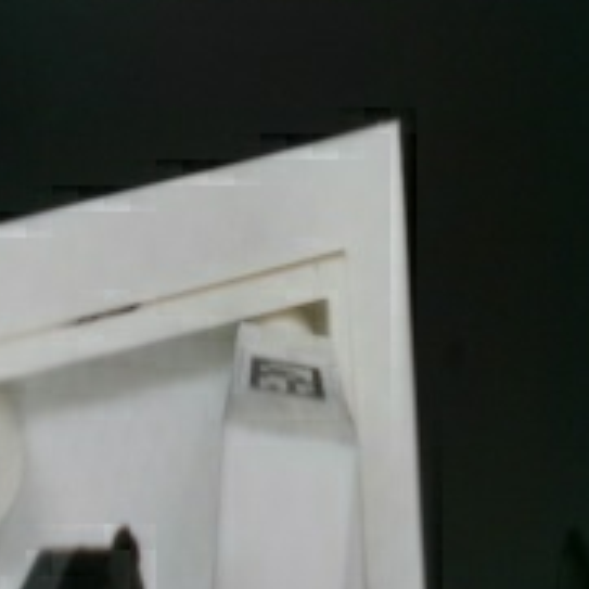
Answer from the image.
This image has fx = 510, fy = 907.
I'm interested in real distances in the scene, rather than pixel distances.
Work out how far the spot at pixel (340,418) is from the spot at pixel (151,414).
101 millimetres.
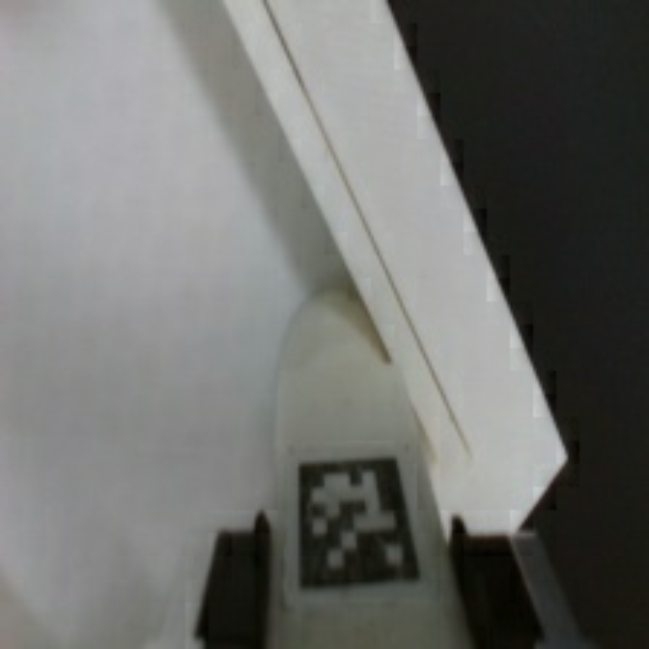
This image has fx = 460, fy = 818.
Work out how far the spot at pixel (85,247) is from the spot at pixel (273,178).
56 millimetres.
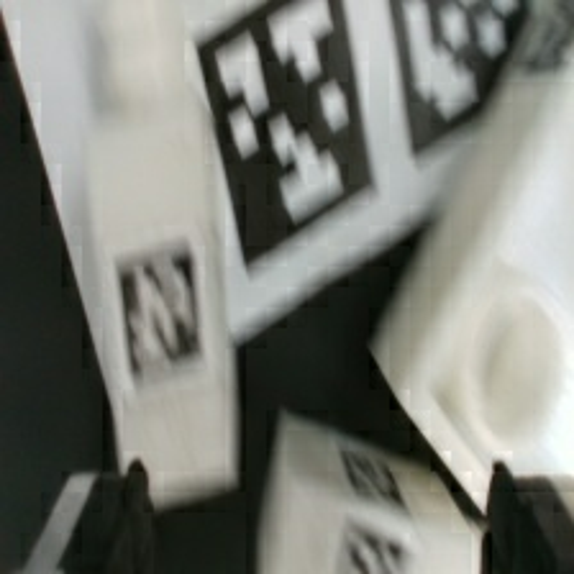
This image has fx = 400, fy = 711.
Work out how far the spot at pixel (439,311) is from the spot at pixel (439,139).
32 millimetres.
